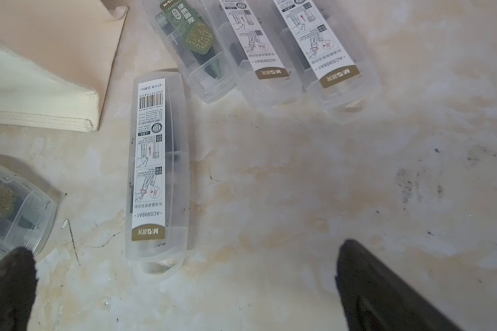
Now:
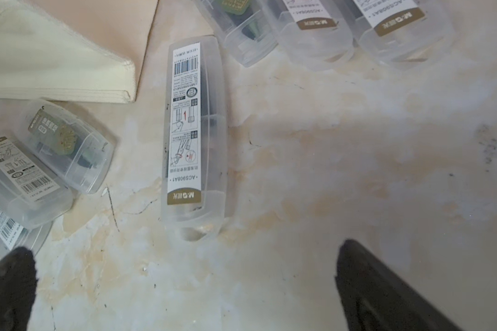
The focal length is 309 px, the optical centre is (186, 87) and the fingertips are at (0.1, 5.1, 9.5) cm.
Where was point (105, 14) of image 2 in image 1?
[69, 43]
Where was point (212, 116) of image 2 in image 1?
[176, 152]
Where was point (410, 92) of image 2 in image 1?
[347, 137]
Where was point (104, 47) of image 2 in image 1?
[68, 80]
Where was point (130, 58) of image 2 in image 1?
[94, 88]
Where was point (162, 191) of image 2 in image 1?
[126, 225]
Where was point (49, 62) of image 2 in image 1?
[6, 87]
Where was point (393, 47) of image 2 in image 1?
[335, 99]
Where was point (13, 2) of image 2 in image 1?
out of view
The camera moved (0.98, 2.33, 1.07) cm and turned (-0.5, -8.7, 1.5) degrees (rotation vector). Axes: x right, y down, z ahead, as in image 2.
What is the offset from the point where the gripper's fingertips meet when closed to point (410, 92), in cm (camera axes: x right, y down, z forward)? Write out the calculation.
Same point in image 1: (347, 137)
Lens distortion: small, but non-square pixels can throw off triangulation
Depth ~ 17.6 cm
Right of the camera = (x - centre x) * depth / focal length = (410 - 186) * 17.6 / 309 = 12.8 cm
Down from the camera = (y - centre y) * depth / focal length = (92 - 87) * 17.6 / 309 = 0.3 cm
Offset = (right, down, depth) - fingertips = (12.8, 0.3, 17.6) - (0.1, 5.1, 9.5) = (12.7, -4.8, 8.1) cm
Between the fingers? no
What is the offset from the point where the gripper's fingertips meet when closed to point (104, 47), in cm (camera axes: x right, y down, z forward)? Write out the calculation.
Same point in image 1: (68, 80)
Lens distortion: small, but non-square pixels can throw off triangulation
Depth ~ 25.1 cm
Right of the camera ~ -6.7 cm
Down from the camera ~ -3.0 cm
Offset = (right, down, depth) - fingertips = (-6.7, -3.0, 25.1) - (0.1, 5.1, 9.5) = (-6.8, -8.1, 15.6) cm
Between the fingers? no
